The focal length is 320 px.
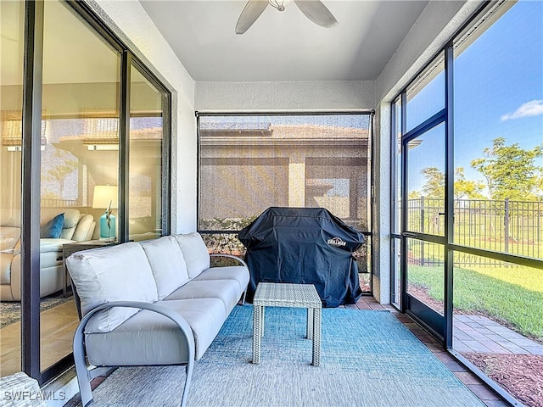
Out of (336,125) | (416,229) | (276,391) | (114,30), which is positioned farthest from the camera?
(336,125)

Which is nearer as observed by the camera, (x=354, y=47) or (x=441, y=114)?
(x=441, y=114)

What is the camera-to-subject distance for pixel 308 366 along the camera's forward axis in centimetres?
231

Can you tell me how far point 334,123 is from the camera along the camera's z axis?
14.5 ft

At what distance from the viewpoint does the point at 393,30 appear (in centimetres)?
310

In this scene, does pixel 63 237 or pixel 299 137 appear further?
pixel 299 137

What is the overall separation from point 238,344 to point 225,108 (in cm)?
302

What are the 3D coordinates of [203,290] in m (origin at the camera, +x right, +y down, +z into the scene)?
(-0.54, 0.69, 2.59)

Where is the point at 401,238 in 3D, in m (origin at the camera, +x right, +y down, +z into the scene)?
(1.49, 0.40, 3.71)

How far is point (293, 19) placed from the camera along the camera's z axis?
9.61 ft

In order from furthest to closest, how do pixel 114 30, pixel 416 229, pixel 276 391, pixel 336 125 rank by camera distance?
pixel 336 125 → pixel 416 229 → pixel 114 30 → pixel 276 391

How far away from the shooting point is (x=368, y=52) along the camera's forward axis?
11.6 feet

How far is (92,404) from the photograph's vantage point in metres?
1.84

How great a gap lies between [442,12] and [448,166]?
1159 millimetres

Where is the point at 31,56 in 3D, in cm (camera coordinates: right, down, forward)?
(-130, -80, 176)

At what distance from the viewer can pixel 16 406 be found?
1318mm

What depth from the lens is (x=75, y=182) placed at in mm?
2203

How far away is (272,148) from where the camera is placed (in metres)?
4.46

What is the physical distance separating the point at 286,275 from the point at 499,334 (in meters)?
2.16

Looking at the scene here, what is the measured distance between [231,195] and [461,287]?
2912mm

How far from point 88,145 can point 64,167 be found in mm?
329

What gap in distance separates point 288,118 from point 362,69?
1120mm

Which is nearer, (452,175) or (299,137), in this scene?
(452,175)
